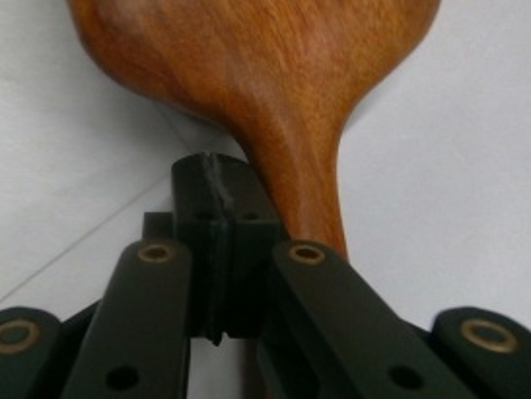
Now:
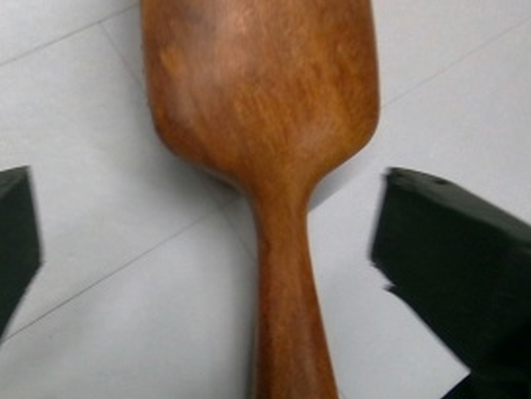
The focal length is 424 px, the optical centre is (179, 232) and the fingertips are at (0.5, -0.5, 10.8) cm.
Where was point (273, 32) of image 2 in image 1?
out of view
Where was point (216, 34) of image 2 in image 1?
out of view
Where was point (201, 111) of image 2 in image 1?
[156, 2]
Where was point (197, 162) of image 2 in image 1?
[158, 93]
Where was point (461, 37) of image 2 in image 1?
out of view
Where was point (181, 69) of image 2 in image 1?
out of view
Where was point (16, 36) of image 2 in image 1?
out of view
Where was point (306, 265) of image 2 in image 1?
[340, 247]
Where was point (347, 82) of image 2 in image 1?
out of view
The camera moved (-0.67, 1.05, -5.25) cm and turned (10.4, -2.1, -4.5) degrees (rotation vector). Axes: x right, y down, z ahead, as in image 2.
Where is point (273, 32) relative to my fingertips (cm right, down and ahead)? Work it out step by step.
Same point in image 1: out of view, so can't triangulate
Depth by eye ≈ 13.2 cm
Right of the camera = (x - centre x) · depth / focal length = (273 - 179) · 13.2 / 424 = 2.9 cm
Down from the camera = (y - centre y) · depth / focal length = (32 - 232) · 13.2 / 424 = -6.2 cm
Offset = (right, down, depth) - fingertips = (2.9, -6.2, 13.2) - (0.5, -0.5, 10.8) = (2.4, -5.7, 2.4) cm
If I closed now, would that point be between the fingertips? no
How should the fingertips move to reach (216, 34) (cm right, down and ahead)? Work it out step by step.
Same point in image 1: out of view, so can't triangulate
Depth by eye ≈ 13.2 cm
Right of the camera = (x - centre x) · depth / focal length = (216 - 179) · 13.2 / 424 = 1.2 cm
Down from the camera = (y - centre y) · depth / focal length = (34 - 232) · 13.2 / 424 = -6.2 cm
Offset = (right, down, depth) - fingertips = (1.2, -6.2, 13.2) - (0.5, -0.5, 10.8) = (0.7, -5.7, 2.4) cm
If I closed now, would that point be between the fingertips? no
